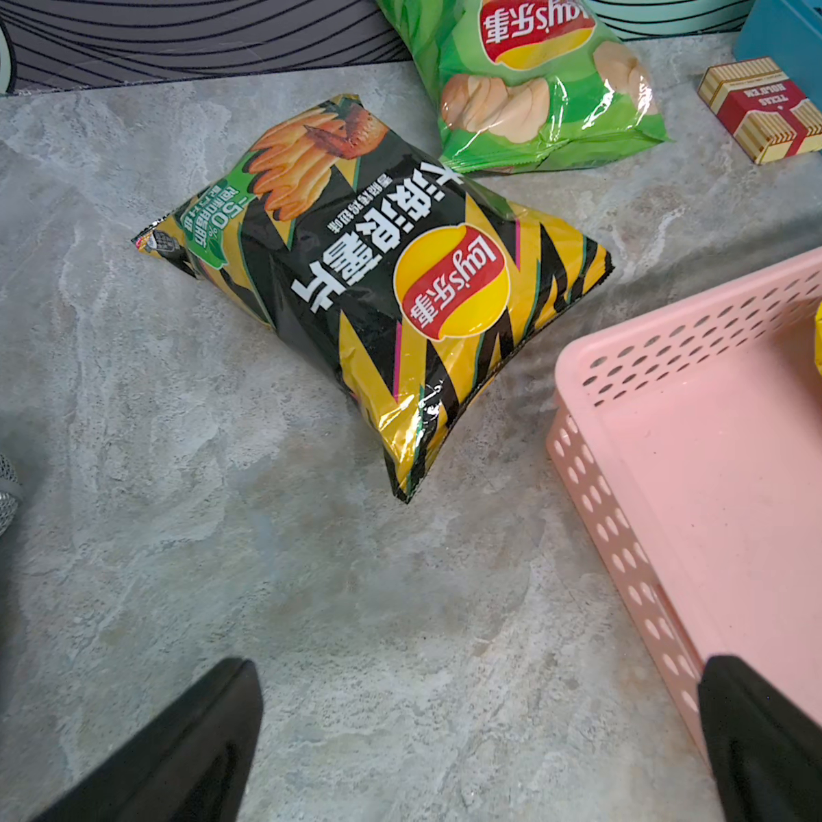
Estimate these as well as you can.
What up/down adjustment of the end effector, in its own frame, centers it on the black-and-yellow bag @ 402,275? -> The up/down offset of the black-and-yellow bag @ 402,275 from the tool axis, in the gripper's own frame, is 4.5 cm up.
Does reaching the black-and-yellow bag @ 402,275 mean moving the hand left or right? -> For the black-and-yellow bag @ 402,275, it's left.
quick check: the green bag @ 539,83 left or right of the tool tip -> From what I can see, right.
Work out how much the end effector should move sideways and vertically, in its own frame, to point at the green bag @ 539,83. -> To line the gripper up with the green bag @ 539,83 in its own frame, it should move 3.9 cm right and 13.3 cm up.
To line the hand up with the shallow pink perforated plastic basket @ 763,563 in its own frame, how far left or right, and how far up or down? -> It's 15.1 cm right and 8.7 cm down in the gripper's frame.
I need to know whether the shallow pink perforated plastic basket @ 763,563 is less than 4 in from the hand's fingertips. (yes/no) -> no
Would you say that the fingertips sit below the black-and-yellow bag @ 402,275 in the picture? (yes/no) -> Yes.
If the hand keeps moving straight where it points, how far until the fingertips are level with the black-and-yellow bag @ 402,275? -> 16.5 cm along the approach axis.
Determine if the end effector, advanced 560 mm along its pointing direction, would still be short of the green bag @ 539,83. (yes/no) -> no
